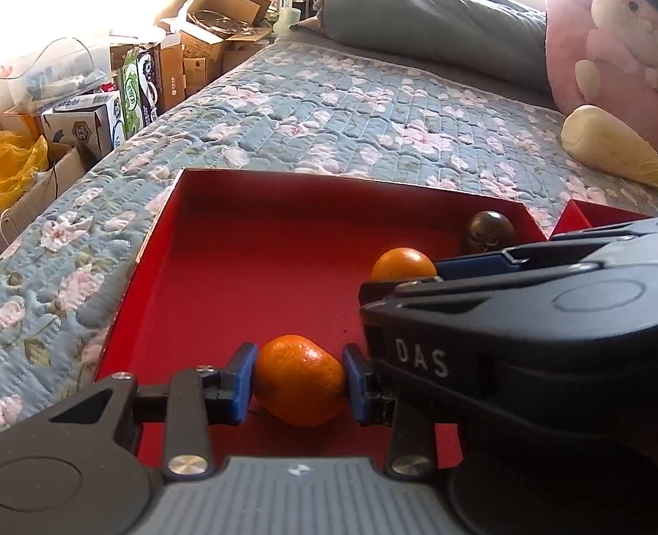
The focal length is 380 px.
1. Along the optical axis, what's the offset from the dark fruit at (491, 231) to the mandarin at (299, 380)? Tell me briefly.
My estimate is -90 millimeters.
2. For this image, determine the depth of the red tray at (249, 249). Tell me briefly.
Roughly 216 millimeters from the viewpoint.
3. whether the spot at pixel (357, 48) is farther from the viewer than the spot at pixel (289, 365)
yes
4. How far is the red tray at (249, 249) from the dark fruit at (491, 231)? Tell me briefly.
approx 144 millimeters
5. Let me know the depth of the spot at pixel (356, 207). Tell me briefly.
About 240 millimeters from the camera.
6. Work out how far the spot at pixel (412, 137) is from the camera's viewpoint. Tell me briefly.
I'd say 367 millimeters.
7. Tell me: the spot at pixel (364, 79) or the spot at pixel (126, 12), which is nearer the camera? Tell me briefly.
The spot at pixel (364, 79) is closer.
